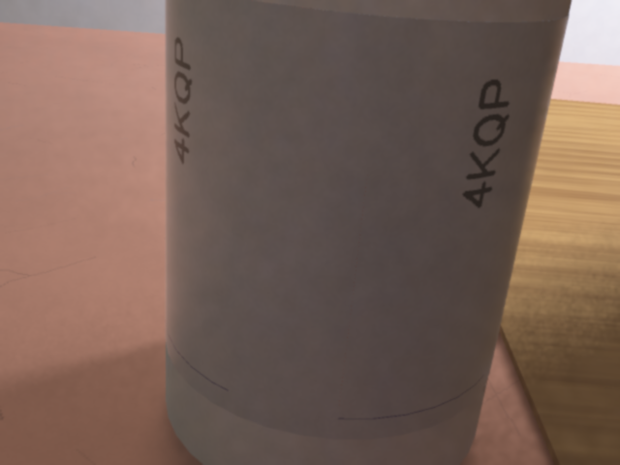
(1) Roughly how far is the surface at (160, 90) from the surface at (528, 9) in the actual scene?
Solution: about 30.6 centimetres
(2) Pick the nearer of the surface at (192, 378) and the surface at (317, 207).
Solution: the surface at (317, 207)
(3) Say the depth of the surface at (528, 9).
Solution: about 9.6 centimetres
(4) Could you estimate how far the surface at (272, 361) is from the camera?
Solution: about 11.3 centimetres
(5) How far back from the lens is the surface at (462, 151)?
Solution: about 10.0 centimetres
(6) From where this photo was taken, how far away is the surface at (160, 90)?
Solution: about 37.9 centimetres
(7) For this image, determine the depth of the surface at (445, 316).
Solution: about 11.2 centimetres
